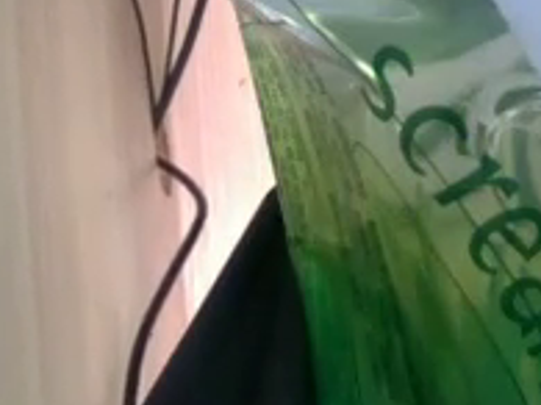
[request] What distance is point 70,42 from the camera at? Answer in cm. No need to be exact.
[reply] 34 centimetres.
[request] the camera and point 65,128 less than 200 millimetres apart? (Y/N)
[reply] N.
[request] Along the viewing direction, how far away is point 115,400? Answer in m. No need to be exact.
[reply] 0.34 metres.
